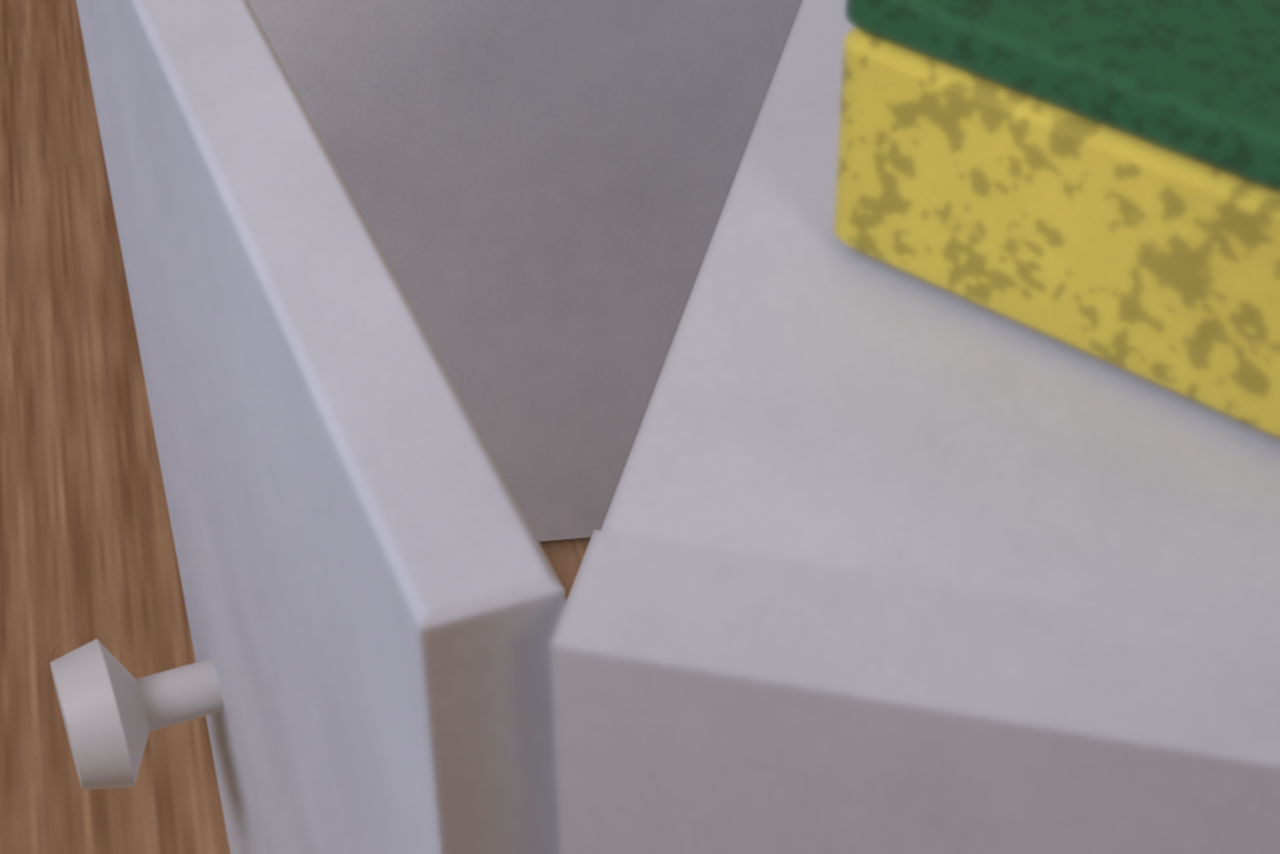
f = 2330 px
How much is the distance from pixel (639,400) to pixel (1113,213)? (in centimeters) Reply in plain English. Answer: About 44.5 cm.
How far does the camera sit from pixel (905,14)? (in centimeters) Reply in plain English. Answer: The camera is 23.2 cm from pixel (905,14).
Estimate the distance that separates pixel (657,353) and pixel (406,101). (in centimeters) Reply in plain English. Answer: I get 10.9 cm.
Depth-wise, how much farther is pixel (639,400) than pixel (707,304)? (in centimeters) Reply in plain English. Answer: 42.1 cm, approximately.
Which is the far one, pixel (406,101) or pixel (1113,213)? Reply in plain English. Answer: Pixel (406,101) is farther.
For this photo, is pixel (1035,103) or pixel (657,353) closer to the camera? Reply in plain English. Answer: Pretty sure it's pixel (1035,103).
